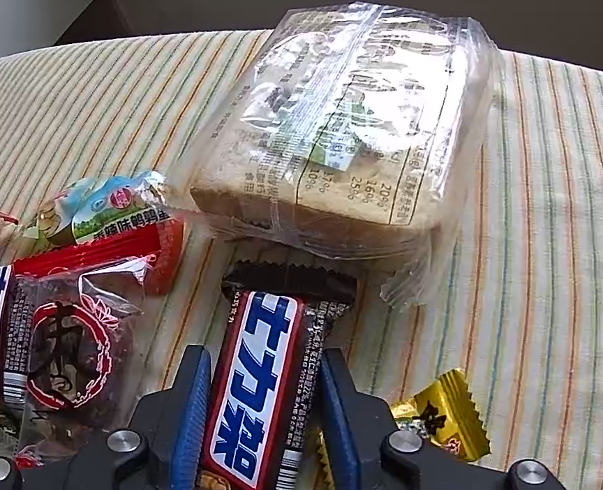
> Quick check: how far is the spot at pixel (328, 10) from the spot at pixel (576, 414)? Give it in centimetres.
17.9 cm
> What depth does the camera see the spot at pixel (585, 1) at? Give it in centimetres.
42.7 cm
> At what distance from the camera does the spot at pixel (165, 223) appear? Give it in centimetres.
14.6 cm
